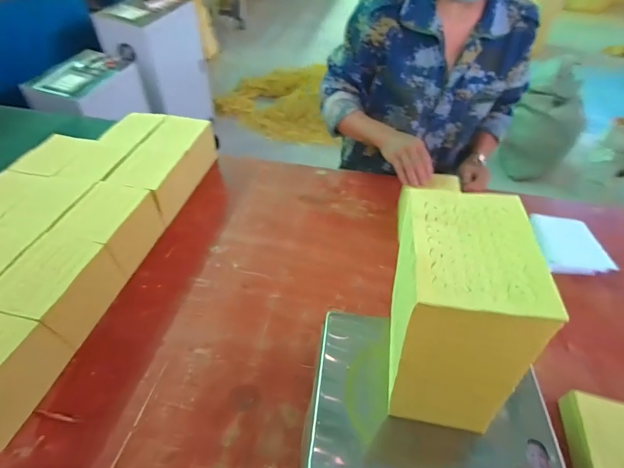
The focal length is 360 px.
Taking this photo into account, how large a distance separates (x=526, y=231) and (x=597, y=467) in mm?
354

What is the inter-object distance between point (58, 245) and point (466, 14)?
947mm

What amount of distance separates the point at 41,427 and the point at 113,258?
0.275 meters

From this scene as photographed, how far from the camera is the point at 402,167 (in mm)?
812

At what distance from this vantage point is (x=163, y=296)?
27.09 inches

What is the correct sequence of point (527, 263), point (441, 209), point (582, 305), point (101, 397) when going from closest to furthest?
1. point (527, 263)
2. point (441, 209)
3. point (101, 397)
4. point (582, 305)

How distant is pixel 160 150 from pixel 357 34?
55.6 cm

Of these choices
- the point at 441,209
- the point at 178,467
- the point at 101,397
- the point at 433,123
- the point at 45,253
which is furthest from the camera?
the point at 433,123

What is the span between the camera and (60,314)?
557 millimetres

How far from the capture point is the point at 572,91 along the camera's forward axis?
2.140 meters

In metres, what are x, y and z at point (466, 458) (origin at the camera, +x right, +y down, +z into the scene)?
(0.179, 0.261, 0.417)

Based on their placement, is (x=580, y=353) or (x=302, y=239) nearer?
(x=580, y=353)

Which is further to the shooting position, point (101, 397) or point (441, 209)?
point (101, 397)

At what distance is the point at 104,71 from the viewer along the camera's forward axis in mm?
1791

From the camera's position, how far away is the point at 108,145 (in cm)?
85.4

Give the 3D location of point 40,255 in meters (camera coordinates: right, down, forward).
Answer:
(-0.460, 0.036, 0.603)

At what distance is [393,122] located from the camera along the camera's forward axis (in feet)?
3.130

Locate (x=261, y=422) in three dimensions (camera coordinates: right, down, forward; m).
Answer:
(-0.077, 0.284, 0.538)

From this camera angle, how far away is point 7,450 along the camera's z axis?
0.499m

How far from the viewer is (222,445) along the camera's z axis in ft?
1.697

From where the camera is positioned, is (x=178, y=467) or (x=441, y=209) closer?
(x=441, y=209)

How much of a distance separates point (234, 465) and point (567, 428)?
0.486 meters

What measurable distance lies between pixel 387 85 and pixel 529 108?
191.5cm
